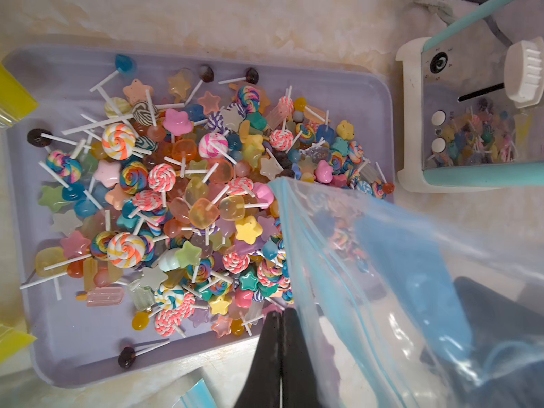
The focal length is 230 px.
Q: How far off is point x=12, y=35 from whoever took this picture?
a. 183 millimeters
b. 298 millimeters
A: a
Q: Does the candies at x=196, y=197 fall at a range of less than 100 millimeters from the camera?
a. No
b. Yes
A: a
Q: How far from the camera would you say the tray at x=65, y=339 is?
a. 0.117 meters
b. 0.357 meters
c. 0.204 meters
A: c
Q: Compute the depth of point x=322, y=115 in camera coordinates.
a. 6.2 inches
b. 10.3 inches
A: b
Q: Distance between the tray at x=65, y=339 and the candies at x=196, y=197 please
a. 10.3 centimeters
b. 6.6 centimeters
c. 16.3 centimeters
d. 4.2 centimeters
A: c
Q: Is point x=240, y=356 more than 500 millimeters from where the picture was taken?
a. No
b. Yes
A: a
